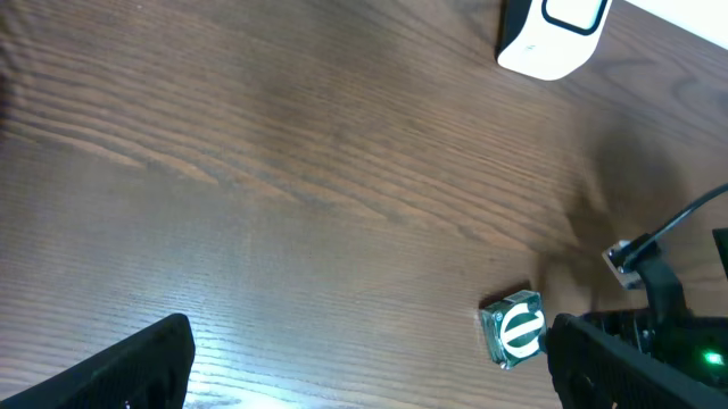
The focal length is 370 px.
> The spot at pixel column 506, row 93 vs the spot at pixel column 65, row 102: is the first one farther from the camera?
yes
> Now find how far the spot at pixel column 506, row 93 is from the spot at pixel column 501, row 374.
about 313 millimeters
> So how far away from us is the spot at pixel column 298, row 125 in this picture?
about 353 millimeters
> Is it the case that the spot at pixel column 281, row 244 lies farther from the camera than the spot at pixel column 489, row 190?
no
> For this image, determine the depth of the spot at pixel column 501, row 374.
about 401 millimeters
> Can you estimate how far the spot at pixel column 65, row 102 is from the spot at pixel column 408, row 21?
about 326 millimeters
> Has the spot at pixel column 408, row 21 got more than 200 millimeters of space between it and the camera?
yes
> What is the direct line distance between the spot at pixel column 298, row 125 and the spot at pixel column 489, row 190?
about 216 millimeters
